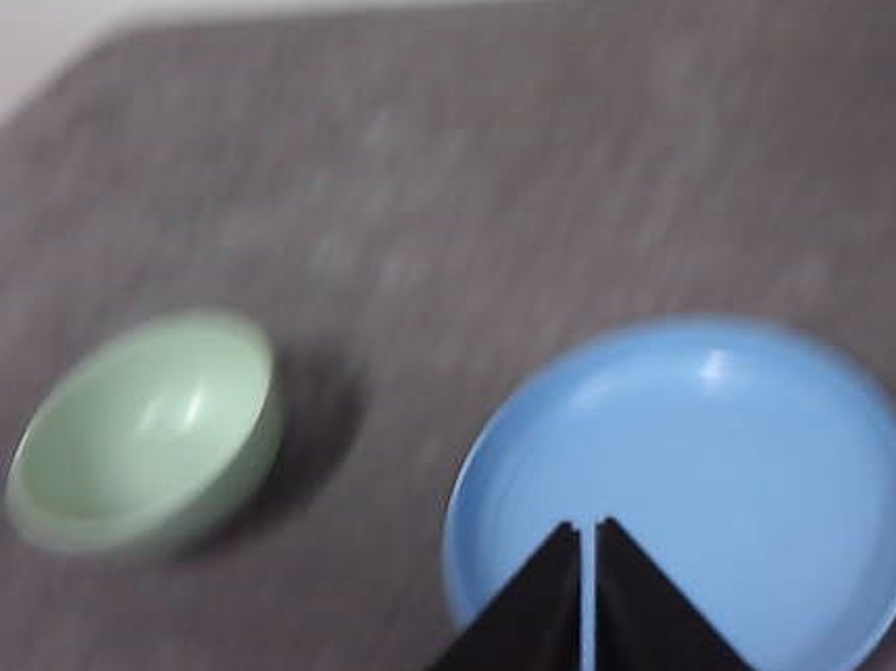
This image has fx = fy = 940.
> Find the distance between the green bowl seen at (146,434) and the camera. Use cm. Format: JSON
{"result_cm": 51.2}
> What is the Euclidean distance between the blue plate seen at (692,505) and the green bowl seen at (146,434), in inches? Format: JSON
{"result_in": 11.9}
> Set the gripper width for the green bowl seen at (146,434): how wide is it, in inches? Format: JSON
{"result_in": 5.1}
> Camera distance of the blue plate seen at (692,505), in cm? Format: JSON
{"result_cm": 41.6}
